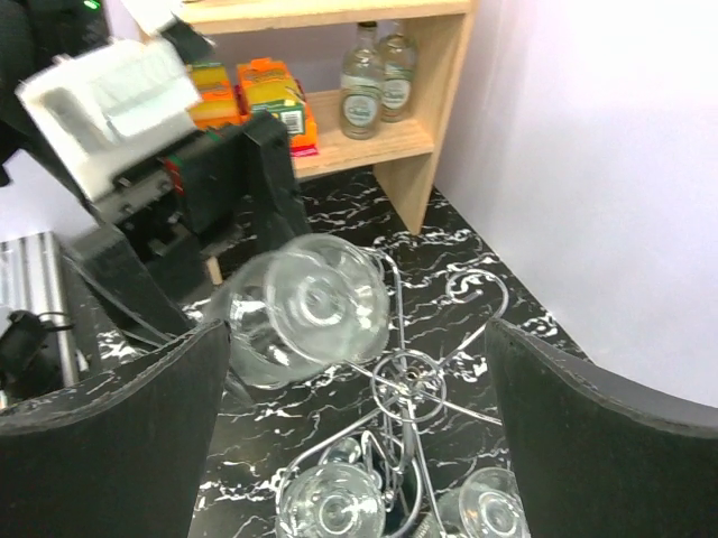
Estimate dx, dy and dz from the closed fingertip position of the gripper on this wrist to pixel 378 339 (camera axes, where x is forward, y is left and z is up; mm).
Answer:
(47, -9, -10)

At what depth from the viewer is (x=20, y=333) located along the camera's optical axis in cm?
53.3

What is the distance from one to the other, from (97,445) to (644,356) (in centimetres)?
73.1

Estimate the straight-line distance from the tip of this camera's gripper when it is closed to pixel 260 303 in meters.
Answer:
0.05

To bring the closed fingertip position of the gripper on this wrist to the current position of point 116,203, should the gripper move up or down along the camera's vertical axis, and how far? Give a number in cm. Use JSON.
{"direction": "up", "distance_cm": 5.0}

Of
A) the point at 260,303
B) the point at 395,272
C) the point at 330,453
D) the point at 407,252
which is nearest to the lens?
the point at 260,303

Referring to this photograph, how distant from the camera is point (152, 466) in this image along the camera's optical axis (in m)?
0.09

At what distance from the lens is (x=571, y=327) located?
750 millimetres

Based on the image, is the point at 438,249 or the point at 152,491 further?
the point at 438,249

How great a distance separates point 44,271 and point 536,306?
868mm

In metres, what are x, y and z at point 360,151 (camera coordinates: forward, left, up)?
(0.680, 0.004, 0.189)

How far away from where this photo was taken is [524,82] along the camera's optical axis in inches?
25.86

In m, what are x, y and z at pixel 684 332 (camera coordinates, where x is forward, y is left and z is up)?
(0.569, -0.421, -0.077)

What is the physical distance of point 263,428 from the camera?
2.032ft

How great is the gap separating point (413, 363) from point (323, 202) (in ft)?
1.31

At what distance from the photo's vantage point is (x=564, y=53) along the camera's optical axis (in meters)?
0.58

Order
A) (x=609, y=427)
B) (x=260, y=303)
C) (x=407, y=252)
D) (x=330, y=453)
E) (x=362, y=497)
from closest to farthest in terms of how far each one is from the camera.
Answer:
(x=609, y=427)
(x=260, y=303)
(x=362, y=497)
(x=330, y=453)
(x=407, y=252)

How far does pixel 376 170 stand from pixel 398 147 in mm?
271

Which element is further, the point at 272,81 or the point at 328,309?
the point at 272,81

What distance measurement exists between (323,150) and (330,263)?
1.689ft

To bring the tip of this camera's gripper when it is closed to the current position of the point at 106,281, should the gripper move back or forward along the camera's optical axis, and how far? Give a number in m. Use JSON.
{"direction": "forward", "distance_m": 0.033}

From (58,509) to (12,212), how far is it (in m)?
0.90

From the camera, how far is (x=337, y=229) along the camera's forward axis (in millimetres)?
872

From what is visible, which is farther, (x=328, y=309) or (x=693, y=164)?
(x=693, y=164)

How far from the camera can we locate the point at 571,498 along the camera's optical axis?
0.09 metres

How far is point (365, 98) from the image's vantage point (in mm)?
638

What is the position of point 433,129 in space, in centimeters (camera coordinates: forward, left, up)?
(70.3, -11.2, 23.1)
